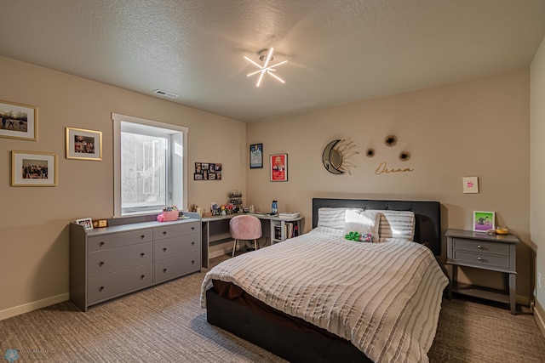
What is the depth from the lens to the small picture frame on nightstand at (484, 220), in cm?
293.9
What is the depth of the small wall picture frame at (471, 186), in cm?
303.7
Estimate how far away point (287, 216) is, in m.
4.31
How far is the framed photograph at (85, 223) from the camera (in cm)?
296.9
